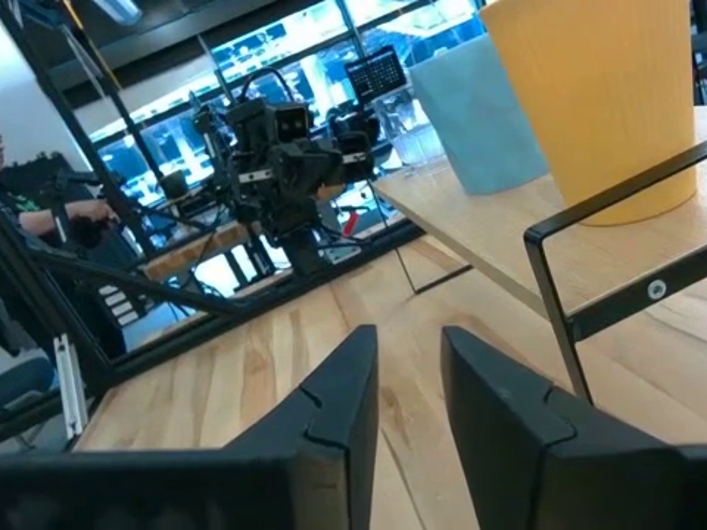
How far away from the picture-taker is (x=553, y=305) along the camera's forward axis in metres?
0.16

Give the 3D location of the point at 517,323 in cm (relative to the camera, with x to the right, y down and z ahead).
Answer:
(15.7, 5.5, 44.9)

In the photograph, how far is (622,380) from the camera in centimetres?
33.1

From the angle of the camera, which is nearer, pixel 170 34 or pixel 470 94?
pixel 470 94

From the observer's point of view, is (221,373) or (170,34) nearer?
(221,373)

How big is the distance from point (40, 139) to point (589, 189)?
4936 millimetres

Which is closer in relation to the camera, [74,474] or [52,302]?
[74,474]

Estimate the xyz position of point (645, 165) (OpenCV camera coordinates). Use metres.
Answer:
(0.118, -0.040, 0.186)

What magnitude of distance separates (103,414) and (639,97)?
71.8cm

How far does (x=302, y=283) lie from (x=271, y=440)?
72.0cm

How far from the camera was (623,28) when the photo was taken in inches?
6.70

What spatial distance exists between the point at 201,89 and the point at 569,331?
5240mm

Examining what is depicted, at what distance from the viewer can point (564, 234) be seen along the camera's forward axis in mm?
219

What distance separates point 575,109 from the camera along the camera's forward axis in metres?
0.19

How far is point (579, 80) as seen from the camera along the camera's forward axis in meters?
0.18

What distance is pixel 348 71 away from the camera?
169.60 inches

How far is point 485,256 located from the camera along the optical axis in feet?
0.78

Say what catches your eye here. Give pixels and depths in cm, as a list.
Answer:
- yellow-orange cup (597, 103): 18.5 cm
